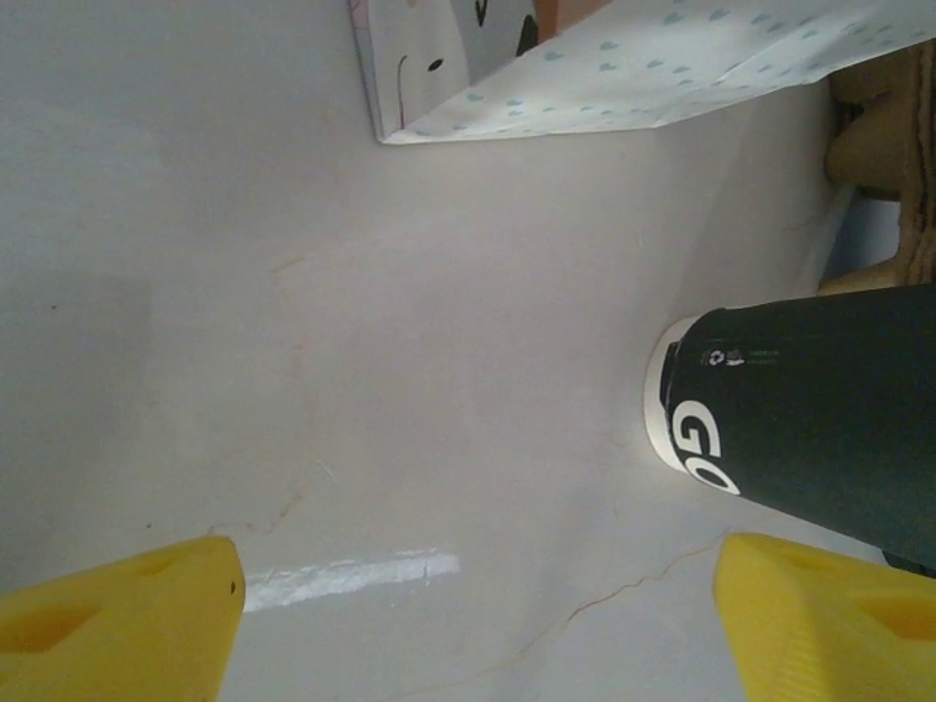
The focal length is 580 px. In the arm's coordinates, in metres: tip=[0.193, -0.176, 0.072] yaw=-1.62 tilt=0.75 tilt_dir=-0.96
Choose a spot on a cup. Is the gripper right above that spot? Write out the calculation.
Cup: at (805, 424)
Where the gripper would land: (335, 490)
Error right in the picture ~ 0.106 m
Error up in the picture ~ 0.012 m
Picture right, in the arm's axes = (cos(yaw), sin(yaw)) = (cos(-1.62), sin(-1.62)) = (-0.049, -0.999)
Picture up, in the arm's axes = (-sin(yaw), cos(yaw)) = (0.999, -0.049)
Move = error right * picture right + error up * picture up = 0.106 * (-0.049, -0.999) + 0.012 * (0.999, -0.049) = (0.007, -0.106) m
Target = tip + move = (0.193, -0.176) + (0.007, -0.106) = (0.200, -0.282) m
Length of the move = sqrt(0.007**2 + (-0.106)**2) = 0.106 m
Lined up (within 0.02 m)? 0.106 >= 0.02, so no
